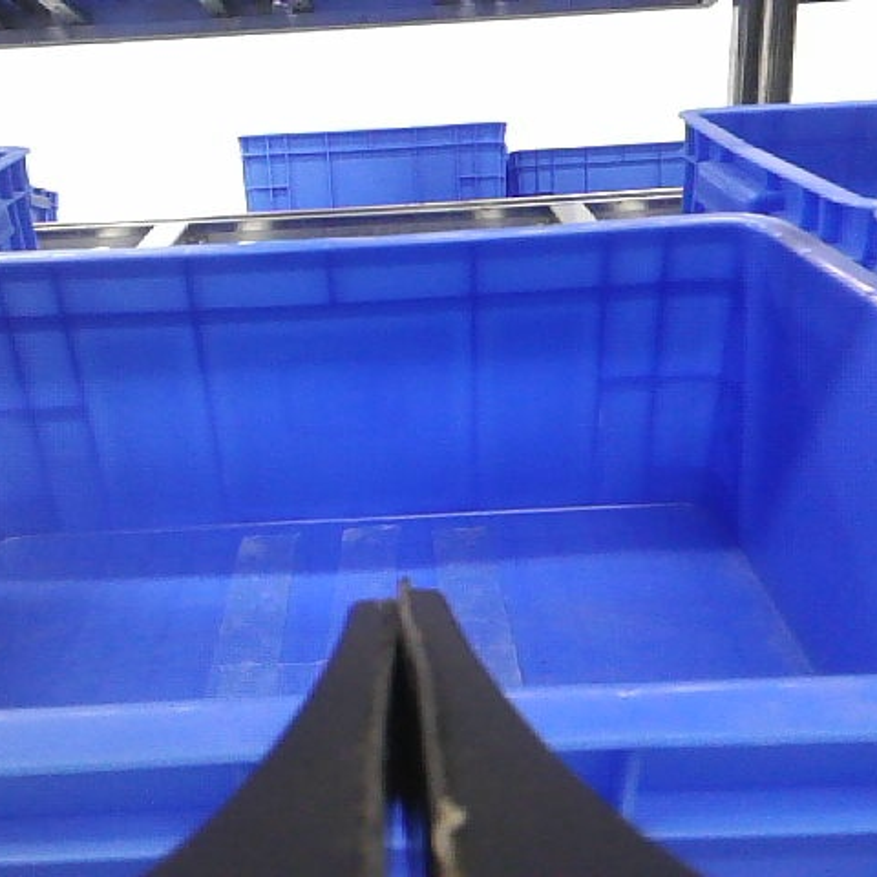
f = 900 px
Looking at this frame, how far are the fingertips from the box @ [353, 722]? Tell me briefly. Roughly 3.4 centimetres.
